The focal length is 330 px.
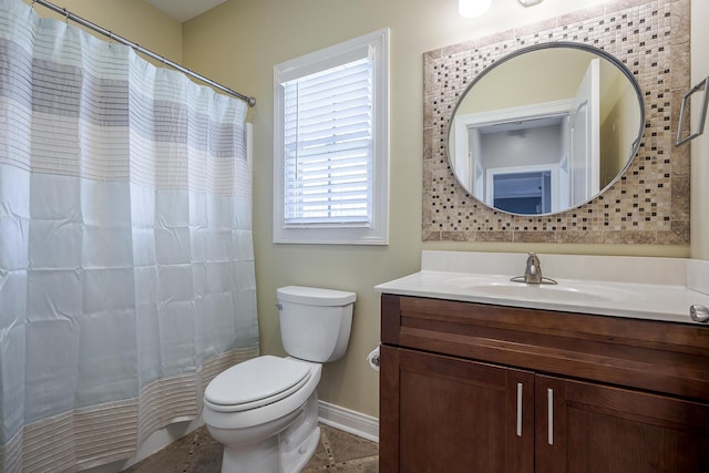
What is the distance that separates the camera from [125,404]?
4.56ft

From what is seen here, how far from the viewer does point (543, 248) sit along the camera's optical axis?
134cm

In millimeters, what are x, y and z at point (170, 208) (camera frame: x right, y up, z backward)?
(-906, 136, -1604)

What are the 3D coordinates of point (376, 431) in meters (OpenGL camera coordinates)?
(0.11, -1.00, -1.67)

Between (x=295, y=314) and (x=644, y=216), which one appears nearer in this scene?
(x=644, y=216)

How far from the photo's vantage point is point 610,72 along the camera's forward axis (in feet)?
4.03

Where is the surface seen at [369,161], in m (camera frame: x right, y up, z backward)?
(0.08, 0.39, -1.71)

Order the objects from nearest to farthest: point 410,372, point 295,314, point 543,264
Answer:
1. point 410,372
2. point 543,264
3. point 295,314

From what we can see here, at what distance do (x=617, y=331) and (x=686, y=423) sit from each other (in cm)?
23

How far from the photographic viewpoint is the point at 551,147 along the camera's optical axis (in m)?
1.35

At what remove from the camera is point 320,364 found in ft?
5.29

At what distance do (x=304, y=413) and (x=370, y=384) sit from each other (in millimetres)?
361

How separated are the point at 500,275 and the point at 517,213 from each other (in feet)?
0.90

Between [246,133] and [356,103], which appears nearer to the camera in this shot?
[356,103]

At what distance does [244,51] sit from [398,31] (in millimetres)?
1110

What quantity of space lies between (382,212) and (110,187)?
1207 mm

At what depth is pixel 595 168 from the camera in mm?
1261

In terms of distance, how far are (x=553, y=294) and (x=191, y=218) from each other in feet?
5.41

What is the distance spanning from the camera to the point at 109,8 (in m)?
2.01

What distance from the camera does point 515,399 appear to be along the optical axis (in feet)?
3.02

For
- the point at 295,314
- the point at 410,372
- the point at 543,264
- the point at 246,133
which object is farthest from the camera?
the point at 246,133

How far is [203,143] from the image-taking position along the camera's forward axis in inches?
70.4
